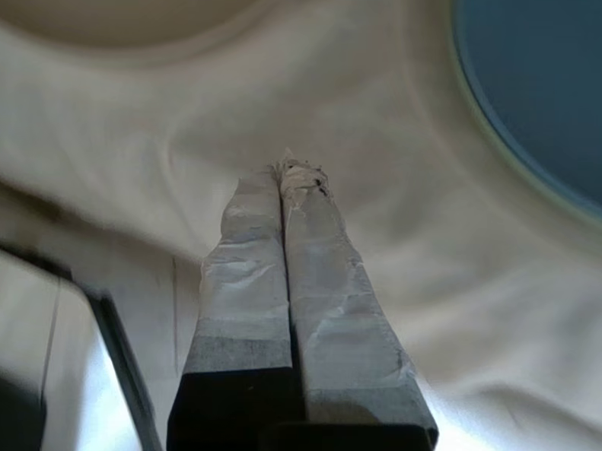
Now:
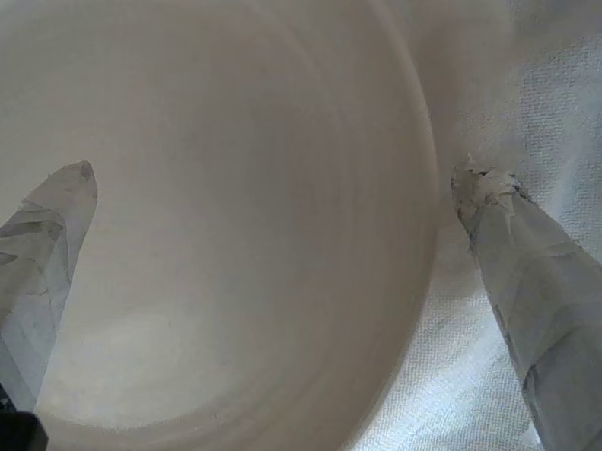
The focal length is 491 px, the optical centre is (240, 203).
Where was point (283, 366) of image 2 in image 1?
[215, 14]
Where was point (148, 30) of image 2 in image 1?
out of view
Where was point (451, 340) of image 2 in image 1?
[304, 26]
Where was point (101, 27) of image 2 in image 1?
out of view
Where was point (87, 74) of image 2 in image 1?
out of view
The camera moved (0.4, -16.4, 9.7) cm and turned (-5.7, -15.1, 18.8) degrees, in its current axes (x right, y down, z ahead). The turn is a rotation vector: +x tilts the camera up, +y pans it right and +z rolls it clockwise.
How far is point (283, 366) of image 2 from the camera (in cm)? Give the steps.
In image 1: (215, 14)
Lens distortion: small
Corrected for the turn = (215, 14) rotated by (5.7, 15.1, -18.8) degrees = (274, -47)
Disparity in y = -47 − 366 = -413 px
Pixels from centre = -47 − 203 = -250 px
Depth = (focal length × move down − pixels from centre × move ahead) ÷ disparity = (491 × (-16.4) − (-250) × 9.7) ÷ (-413) = (-8052.4 − (-2425)) ÷ (-413) = -5627.4 ÷ (-413) = 13.6 cm
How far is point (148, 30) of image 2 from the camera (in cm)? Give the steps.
In image 1: out of view, so can't triangulate
Depth by eye ≈ 14.8 cm
